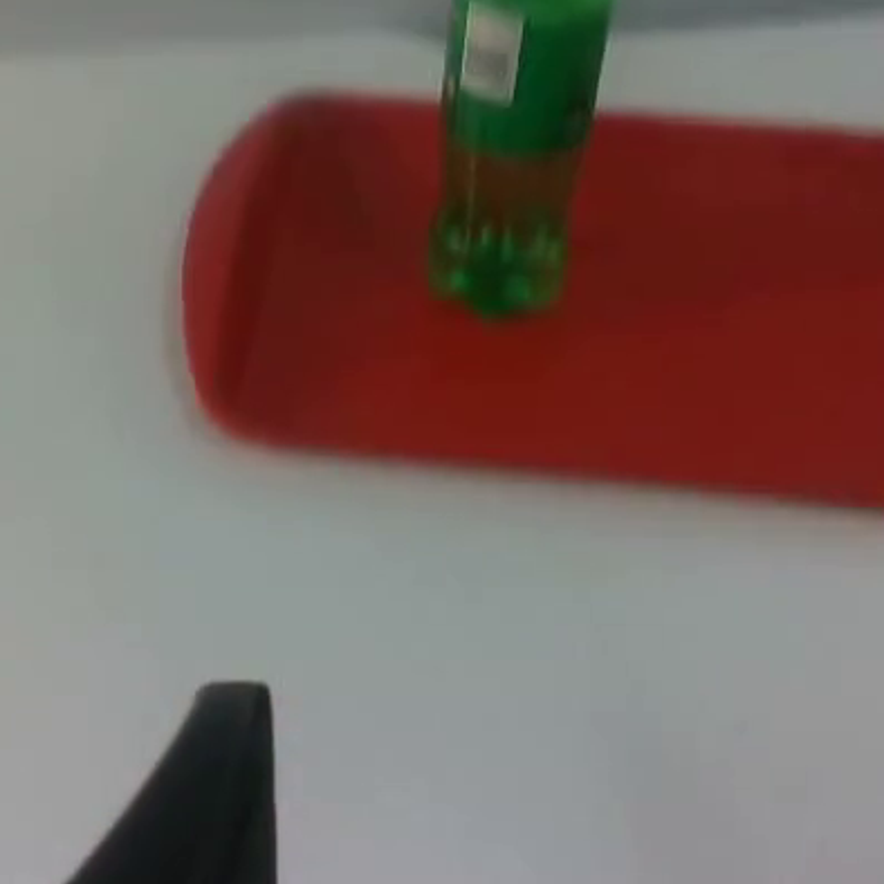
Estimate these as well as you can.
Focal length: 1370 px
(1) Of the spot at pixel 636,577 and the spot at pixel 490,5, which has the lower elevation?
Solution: spot at pixel 636,577
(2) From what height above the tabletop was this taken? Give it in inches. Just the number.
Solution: 16
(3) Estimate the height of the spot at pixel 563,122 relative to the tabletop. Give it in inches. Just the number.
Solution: 4
